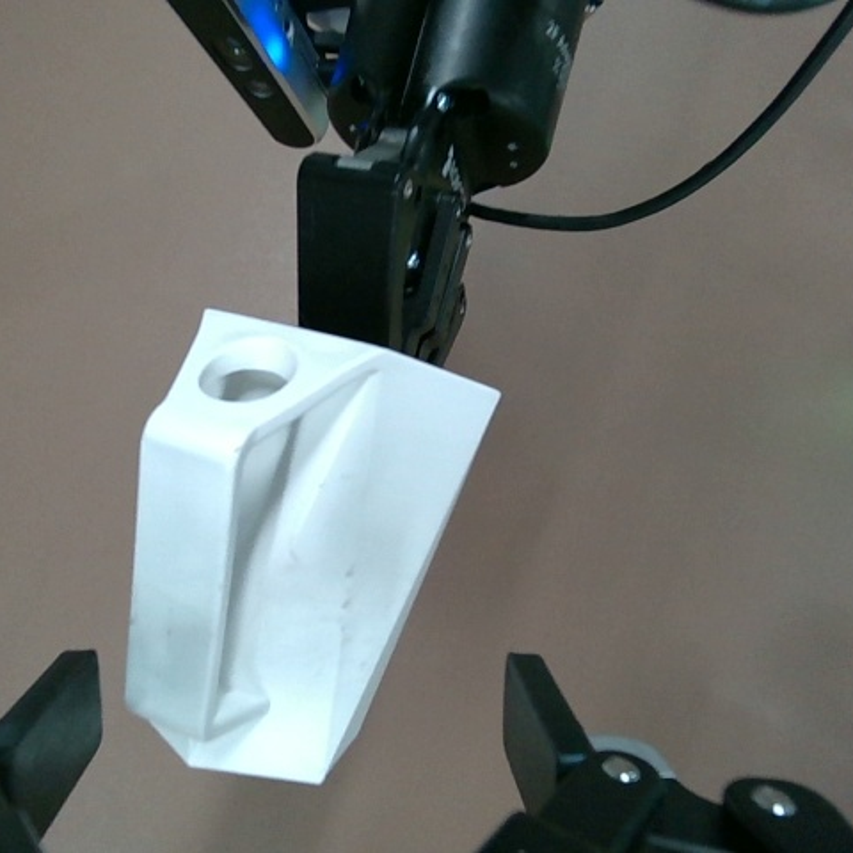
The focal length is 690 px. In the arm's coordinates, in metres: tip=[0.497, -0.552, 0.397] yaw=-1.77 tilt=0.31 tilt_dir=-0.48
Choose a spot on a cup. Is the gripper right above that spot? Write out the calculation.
Cup: pixel (288, 571)
Where the gripper would land: (299, 675)
Gap right in the image: about -0.003 m
Gap up in the image: about 0.029 m
Image right, in the arm's axes = (cos(yaw), sin(yaw)) = (cos(-1.77), sin(-1.77)) = (-0.198, -0.980)
Image up, in the arm's axes = (-sin(yaw), cos(yaw)) = (0.980, -0.198)
Move = gap right * image right + gap up * image up = -0.003 * (-0.198, -0.980) + 0.029 * (0.980, -0.198) = (0.029, -0.003) m
New position = tip + move = (0.497, -0.552) + (0.029, -0.003) = (0.526, -0.555) m
Length of the move = sqrt(0.029^2 + (-0.003)^2) = 0.029 m
Lined up (within 0.02 m)? 0.029 >= 0.02, so no
